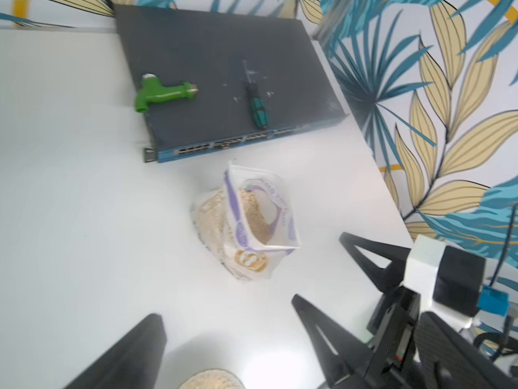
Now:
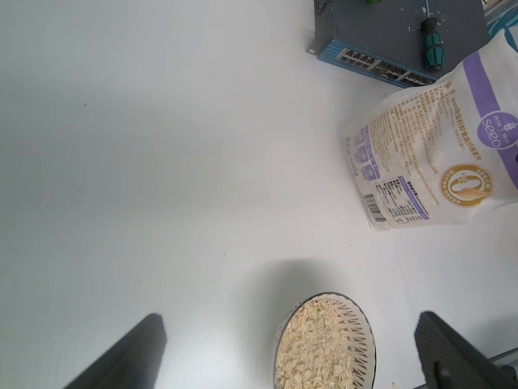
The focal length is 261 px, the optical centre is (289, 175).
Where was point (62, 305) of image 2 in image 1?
out of view
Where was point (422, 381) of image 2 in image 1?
[321, 380]
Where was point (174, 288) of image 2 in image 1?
out of view
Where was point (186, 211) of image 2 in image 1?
[61, 363]
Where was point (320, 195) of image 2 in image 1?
[190, 280]
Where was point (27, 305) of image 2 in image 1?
out of view
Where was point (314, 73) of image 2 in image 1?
[158, 177]
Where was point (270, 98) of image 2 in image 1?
[119, 223]
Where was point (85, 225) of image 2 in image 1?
out of view
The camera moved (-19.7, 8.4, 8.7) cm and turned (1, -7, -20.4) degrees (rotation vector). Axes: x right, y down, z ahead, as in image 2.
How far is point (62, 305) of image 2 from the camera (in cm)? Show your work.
Same point in image 1: out of view, so can't triangulate
Estimated depth ≈ 21.2 cm
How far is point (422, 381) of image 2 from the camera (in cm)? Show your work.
Same point in image 1: (321, 380)
Lens distortion: small, but non-square pixels can throw off triangulation
Estimated depth ≈ 36.1 cm
